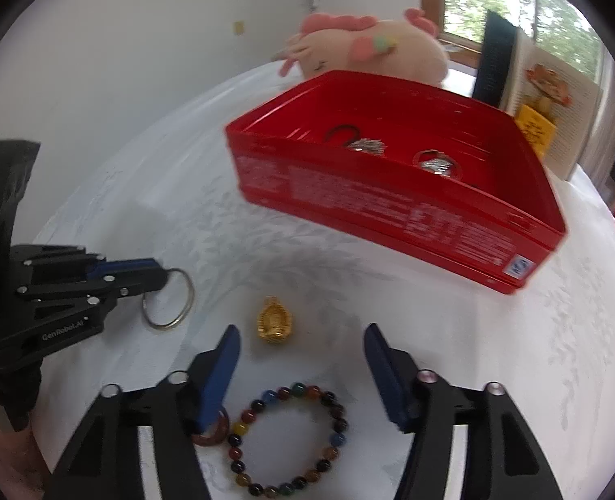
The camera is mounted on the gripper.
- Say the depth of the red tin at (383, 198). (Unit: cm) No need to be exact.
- 14 cm
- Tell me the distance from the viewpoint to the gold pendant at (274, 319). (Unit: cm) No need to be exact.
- 14 cm
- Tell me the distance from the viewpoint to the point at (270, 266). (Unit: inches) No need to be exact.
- 7 in
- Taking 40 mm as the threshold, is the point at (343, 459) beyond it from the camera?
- Yes
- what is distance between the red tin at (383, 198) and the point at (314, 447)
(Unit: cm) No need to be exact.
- 14 cm
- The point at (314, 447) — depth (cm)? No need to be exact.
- 10 cm
